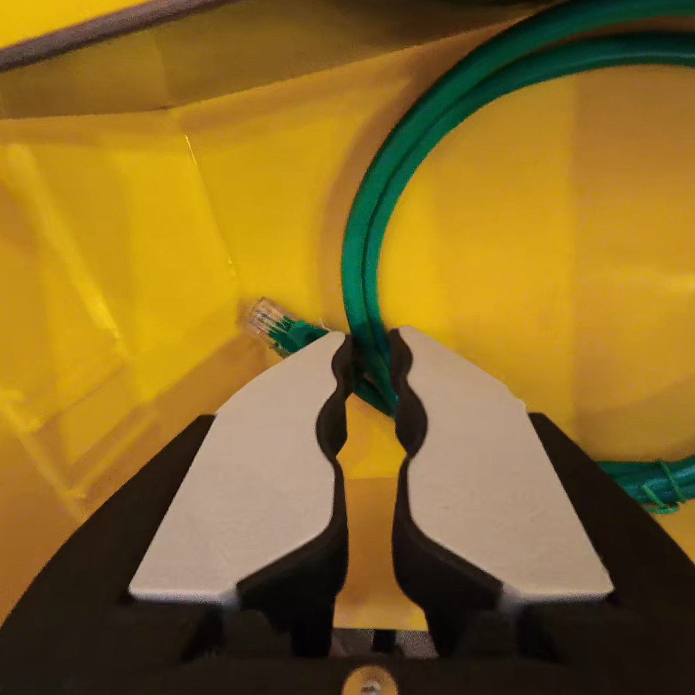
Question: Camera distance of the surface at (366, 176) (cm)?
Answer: Around 12.2 centimetres.

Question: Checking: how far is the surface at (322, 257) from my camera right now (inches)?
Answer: Estimated at 5.7 inches.

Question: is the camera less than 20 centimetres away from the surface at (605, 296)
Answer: Yep.

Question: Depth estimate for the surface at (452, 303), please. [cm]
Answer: It's 14.1 centimetres away.

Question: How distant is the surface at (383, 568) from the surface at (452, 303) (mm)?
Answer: Somewhere around 85 millimetres.

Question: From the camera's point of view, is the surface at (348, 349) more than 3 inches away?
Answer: Yep.

